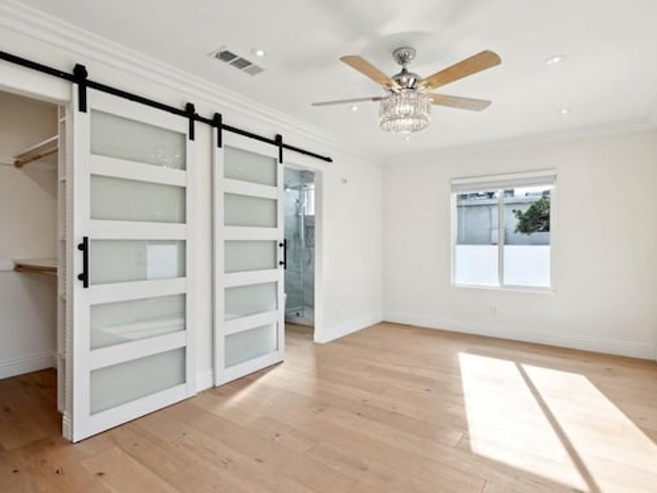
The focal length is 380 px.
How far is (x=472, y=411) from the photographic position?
2.89m

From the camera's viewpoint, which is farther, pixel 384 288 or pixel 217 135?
pixel 384 288

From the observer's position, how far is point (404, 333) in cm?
528

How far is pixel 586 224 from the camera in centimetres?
449

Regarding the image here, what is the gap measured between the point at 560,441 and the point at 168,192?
331 cm

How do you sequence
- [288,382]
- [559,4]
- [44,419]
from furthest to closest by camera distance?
[288,382], [44,419], [559,4]

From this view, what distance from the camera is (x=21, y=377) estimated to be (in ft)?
11.7

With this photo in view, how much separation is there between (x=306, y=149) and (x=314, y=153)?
144 mm

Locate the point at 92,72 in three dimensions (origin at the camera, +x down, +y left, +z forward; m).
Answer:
(-1.19, 1.62, 2.57)

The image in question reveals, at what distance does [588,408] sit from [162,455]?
10.2 feet

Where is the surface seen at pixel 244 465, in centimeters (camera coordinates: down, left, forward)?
(128, 49, 219)

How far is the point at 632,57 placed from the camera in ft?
9.08

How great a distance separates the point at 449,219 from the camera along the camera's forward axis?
5.43 meters

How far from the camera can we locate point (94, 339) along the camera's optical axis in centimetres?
257

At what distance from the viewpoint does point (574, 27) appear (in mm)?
2359

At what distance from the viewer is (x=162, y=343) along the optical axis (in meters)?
2.94

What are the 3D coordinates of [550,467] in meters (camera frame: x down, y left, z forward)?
(1.27, -1.28, 2.18)

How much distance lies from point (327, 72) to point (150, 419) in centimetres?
294

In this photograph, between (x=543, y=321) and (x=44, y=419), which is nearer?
(x=44, y=419)

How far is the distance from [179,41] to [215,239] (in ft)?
5.04

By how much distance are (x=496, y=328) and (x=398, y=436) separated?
311 centimetres

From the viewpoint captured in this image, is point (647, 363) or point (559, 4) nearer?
point (559, 4)

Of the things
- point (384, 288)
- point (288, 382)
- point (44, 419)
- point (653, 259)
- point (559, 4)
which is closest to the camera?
point (559, 4)
